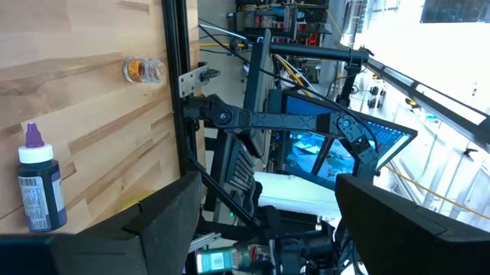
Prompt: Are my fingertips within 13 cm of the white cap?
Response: No

